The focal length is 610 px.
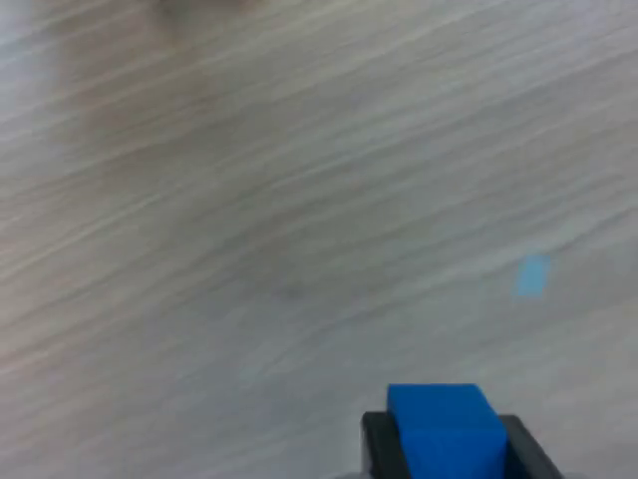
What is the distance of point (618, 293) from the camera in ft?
0.74

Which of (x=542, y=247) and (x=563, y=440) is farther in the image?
(x=563, y=440)

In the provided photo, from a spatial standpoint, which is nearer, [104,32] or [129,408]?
[104,32]

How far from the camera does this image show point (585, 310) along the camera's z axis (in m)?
0.23

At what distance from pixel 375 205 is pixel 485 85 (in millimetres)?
54

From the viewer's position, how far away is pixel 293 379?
0.23 meters

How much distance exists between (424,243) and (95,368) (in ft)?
0.41

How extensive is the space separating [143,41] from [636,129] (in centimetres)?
16.7

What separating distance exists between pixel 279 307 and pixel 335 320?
0.02 metres

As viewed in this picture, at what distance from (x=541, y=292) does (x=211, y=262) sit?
0.12 metres

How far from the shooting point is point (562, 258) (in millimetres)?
222

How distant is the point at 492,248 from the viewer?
21.9 cm

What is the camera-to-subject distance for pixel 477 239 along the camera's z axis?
0.22m

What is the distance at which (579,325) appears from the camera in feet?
0.75

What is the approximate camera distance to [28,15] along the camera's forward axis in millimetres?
190

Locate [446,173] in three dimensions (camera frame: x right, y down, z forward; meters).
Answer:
(0.044, -0.024, 0.211)

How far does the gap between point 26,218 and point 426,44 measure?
14.4 cm

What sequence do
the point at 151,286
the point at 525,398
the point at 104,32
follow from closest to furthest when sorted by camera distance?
the point at 104,32 < the point at 151,286 < the point at 525,398

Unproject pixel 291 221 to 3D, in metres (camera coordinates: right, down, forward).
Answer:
(-0.009, -0.007, 0.212)

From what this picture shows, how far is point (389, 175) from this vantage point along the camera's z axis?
0.21 m

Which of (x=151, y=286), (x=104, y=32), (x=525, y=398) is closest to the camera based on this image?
(x=104, y=32)

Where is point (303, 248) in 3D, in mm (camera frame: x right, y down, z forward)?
(-5, 3, 215)

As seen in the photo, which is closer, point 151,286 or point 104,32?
point 104,32
